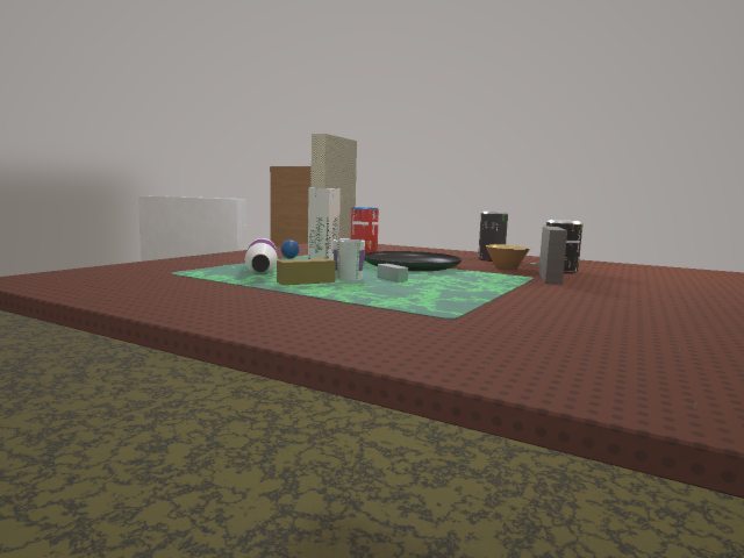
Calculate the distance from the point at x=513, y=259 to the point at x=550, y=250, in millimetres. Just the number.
157
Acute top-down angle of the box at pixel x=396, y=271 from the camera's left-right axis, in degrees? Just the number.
52
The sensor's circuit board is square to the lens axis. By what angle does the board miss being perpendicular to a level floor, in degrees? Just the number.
9
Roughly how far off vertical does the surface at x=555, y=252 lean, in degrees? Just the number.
1
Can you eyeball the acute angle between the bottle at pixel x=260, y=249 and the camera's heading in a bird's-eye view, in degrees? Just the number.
12
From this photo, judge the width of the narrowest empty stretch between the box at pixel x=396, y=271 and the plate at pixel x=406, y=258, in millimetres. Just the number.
62
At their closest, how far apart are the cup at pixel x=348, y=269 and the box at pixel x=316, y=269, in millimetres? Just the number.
13
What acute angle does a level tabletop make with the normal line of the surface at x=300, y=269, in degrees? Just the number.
0
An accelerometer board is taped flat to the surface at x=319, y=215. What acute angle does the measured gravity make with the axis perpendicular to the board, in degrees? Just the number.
90
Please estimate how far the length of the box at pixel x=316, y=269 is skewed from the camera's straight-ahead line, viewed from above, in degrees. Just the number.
62
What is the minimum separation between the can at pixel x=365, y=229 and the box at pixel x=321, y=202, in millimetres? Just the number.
27
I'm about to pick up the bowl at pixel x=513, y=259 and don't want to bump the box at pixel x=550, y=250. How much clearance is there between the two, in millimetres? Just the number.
24
